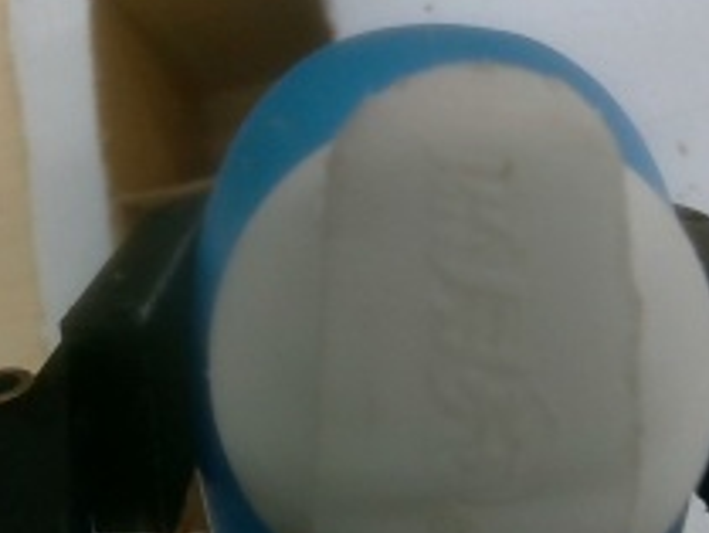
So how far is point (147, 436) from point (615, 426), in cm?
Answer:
4.5
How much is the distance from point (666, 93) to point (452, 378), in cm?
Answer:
42.2
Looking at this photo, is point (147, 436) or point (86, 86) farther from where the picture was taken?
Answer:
point (86, 86)
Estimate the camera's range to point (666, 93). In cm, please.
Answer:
42.9
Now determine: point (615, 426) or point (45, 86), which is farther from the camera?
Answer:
point (45, 86)
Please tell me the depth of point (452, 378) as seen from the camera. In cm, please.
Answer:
6.3
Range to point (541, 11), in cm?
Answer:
44.2
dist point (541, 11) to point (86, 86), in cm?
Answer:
29.7
